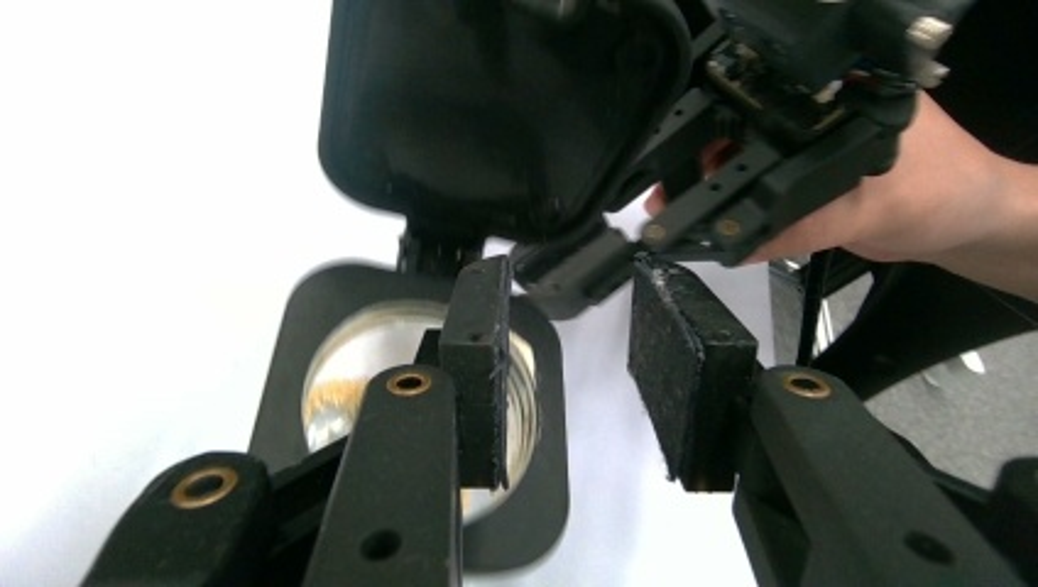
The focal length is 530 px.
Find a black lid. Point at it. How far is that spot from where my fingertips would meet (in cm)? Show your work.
Where the fingertips would meet: at (566, 303), depth: about 11.2 cm
Black lid: at (495, 106), depth: about 11.9 cm
Forward = object depth - fingertip depth = 11.9 - 11.2 = 0.7 cm
Right of the fingertips: about -1.5 cm
Down from the fingertips: about -4.4 cm
Straight-line distance = sqrt(forward^2 + right^2 + down^2) = sqrt(0.7^2 + (-1.5)^2 + (-4.4)^2) = 4.7 cm
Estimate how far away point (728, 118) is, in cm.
17.5
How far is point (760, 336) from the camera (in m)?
0.306
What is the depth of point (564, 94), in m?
0.116
